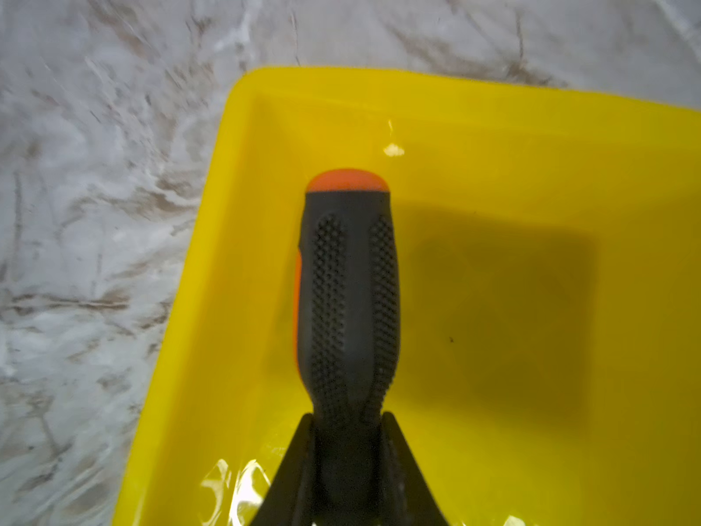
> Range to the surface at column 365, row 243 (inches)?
Approximately 2.9 inches
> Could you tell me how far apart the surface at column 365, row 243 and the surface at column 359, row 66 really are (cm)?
Approximately 15.7 centimetres
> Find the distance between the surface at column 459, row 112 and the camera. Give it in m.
Approximately 0.097 metres
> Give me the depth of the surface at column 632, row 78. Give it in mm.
Approximately 168 millimetres
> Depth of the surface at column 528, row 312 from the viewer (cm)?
Approximately 14.8 centimetres
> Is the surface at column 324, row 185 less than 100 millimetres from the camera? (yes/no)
Yes
